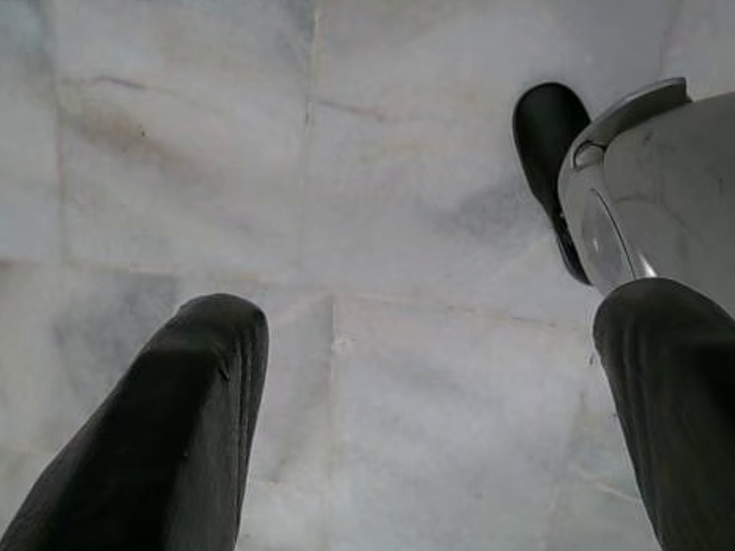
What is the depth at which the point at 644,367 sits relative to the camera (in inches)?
3.35

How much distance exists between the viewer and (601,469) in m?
0.682

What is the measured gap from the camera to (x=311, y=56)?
623mm

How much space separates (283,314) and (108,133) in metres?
0.267

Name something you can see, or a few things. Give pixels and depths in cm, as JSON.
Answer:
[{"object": "marble floor", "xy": [194, 90], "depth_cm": 65.5}]

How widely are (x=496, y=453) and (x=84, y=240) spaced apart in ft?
1.694

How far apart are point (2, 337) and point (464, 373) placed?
1.838 feet

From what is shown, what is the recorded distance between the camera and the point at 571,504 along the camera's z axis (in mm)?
701

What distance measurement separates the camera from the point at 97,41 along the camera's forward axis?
662mm

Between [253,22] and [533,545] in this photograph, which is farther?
[533,545]

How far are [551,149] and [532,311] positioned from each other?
169mm

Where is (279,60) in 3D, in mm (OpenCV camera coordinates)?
(-84, -208, 630)

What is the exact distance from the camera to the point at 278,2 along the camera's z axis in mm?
616

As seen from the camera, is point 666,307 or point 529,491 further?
point 529,491

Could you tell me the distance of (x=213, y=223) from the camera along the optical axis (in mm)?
691

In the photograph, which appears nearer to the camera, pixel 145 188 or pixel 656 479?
pixel 656 479

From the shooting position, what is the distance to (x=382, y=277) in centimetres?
67.1

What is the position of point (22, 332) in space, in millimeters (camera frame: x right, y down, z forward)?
(-415, 69, 784)
